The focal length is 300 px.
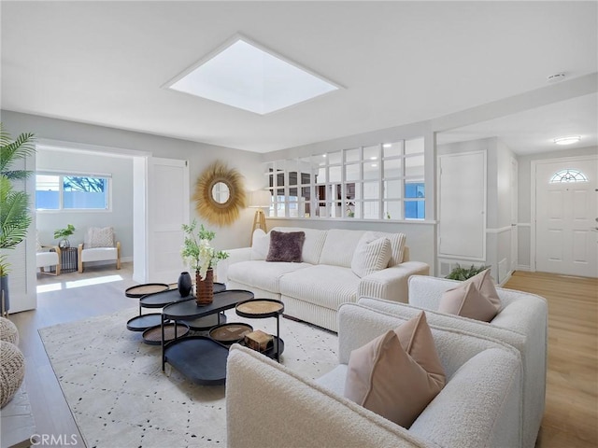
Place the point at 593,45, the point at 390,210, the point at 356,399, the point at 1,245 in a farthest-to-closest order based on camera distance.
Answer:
the point at 390,210 > the point at 1,245 > the point at 593,45 > the point at 356,399

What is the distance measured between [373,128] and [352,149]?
1.82 ft

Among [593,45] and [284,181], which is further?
[284,181]

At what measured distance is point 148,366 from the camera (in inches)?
91.9

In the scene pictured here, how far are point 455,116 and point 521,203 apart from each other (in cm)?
349

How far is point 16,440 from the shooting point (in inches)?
42.2

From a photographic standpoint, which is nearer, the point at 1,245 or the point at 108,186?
the point at 1,245

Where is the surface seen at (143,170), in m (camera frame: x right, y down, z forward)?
(-2.44, -0.84, 4.74)

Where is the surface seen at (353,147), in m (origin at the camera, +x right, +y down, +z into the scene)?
(0.85, -1.19, 4.71)

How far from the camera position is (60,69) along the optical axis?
2.47 meters

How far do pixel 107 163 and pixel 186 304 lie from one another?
5.90 m

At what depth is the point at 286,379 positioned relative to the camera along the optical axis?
86 centimetres

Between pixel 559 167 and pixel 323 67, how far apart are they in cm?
540

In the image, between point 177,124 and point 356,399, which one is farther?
point 177,124

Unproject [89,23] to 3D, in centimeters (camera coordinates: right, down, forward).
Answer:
(-130, -124, 188)

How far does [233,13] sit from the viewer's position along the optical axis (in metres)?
1.78

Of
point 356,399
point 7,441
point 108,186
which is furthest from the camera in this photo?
point 108,186

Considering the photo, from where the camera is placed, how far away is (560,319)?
10.9ft

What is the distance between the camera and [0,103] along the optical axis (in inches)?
128

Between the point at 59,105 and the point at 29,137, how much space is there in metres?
0.47

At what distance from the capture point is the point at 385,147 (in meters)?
4.92

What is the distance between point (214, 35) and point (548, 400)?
127 inches

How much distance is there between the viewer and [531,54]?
226 centimetres
